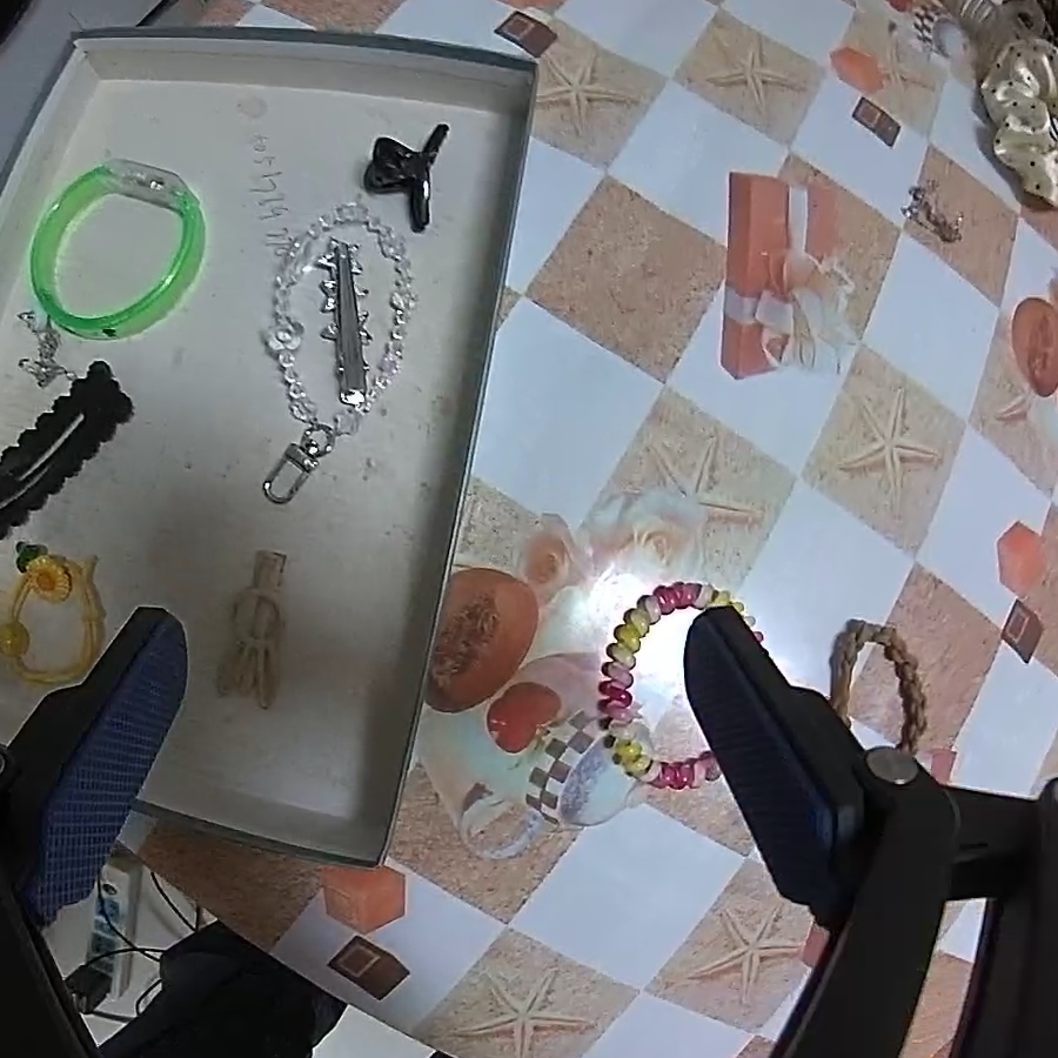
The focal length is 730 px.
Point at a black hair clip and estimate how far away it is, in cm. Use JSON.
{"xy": [95, 406], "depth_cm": 25.4}
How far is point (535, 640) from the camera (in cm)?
24.1
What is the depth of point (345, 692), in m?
0.236
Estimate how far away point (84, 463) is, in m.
0.254
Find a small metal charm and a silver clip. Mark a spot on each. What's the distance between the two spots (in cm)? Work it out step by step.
Small metal charm: pixel (944, 226), depth ≈ 26.9 cm
Silver clip: pixel (317, 437), depth ≈ 25.4 cm
Offset in the image plane ≈ 29.8 cm
Depth offset = 26.9 - 25.4 = 1.5 cm
Straight-line distance = √(offset in the image plane² + depth offset²) = √(29.8² + 1.5²) = 29.8 cm
